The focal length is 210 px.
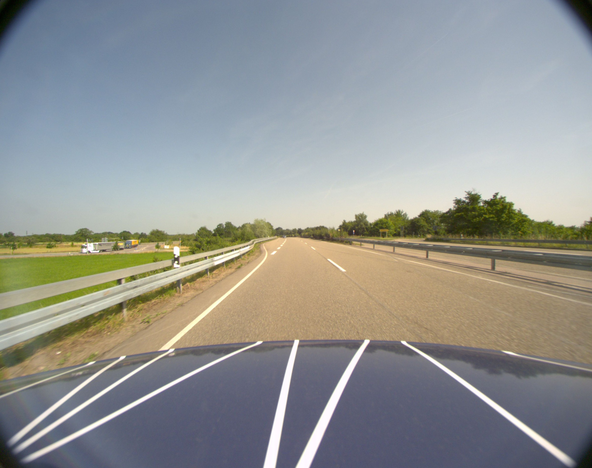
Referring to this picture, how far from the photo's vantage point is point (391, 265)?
32.9 ft

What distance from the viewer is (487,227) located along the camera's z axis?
105 ft

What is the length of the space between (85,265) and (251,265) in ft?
203

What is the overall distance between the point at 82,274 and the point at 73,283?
34.5 feet

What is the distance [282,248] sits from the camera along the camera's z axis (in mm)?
23606

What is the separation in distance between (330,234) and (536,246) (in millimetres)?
25611

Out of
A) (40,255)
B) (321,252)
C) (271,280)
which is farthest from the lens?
(40,255)

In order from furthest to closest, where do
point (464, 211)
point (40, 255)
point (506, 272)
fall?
point (40, 255) > point (464, 211) > point (506, 272)

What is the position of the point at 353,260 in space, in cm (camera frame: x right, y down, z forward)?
(328, 141, 1215)

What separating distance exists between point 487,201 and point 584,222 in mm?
10627

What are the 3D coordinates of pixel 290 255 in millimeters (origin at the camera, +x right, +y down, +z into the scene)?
(-543, 1467, 16151)

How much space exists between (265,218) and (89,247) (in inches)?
2680

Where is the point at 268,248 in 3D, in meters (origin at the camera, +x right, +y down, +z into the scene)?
(-3.35, 1.46, 24.25)

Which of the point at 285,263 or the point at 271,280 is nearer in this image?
the point at 271,280

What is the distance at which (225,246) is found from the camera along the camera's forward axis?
25125 millimetres

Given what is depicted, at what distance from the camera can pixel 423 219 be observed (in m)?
78.4

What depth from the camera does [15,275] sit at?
125 ft

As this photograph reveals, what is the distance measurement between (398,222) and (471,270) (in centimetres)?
7478

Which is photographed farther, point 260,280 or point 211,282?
point 211,282

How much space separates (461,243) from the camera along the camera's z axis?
28.3 m

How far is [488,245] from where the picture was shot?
23.7m

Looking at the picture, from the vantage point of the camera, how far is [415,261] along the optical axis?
428 inches

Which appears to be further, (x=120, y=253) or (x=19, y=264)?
(x=120, y=253)
